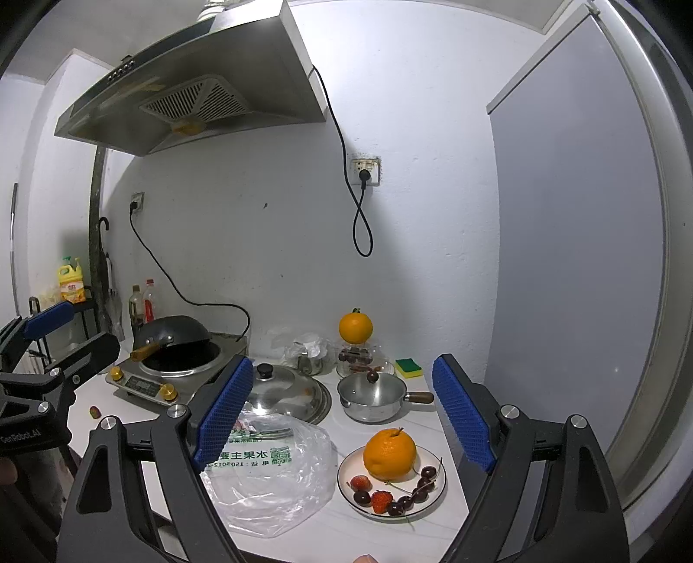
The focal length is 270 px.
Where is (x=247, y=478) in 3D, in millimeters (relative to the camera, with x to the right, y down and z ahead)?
(-173, 355, 365)

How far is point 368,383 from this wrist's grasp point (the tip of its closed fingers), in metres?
0.554

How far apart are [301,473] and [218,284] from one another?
72.7 cm

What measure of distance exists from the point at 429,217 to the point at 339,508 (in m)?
0.798

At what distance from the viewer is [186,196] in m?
0.869

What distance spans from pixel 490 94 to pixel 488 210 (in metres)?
0.476

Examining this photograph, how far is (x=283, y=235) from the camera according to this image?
85.4 centimetres

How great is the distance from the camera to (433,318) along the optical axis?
0.842m

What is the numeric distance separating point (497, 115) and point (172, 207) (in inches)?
45.35

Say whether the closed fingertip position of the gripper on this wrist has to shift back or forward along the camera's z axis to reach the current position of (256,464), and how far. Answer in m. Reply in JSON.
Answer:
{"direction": "forward", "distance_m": 0.278}

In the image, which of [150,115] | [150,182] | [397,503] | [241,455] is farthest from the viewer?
[150,182]

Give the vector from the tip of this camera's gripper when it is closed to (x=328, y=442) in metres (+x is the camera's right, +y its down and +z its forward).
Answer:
(-0.029, 0.261, 0.306)

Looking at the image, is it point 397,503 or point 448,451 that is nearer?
point 397,503

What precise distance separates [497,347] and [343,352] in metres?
0.428

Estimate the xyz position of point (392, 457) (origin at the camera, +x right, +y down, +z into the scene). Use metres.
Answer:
(0.078, 0.278, 0.356)

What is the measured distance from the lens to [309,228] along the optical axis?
84.2 cm

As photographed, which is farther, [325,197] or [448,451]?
[325,197]

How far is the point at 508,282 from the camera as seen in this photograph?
21.40 inches

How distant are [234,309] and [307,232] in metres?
0.384

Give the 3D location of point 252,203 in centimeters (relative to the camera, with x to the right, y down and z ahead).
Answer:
(-31.0, -27.4, 84.9)

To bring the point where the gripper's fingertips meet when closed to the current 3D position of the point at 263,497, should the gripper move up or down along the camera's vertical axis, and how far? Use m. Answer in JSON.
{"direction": "down", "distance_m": 0.324}

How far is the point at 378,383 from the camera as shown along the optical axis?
25.15 inches

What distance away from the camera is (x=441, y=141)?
0.756m

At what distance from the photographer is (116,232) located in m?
0.928

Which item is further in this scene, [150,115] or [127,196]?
[127,196]

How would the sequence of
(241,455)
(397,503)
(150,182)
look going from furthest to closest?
(150,182), (241,455), (397,503)

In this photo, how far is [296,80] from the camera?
1.693ft
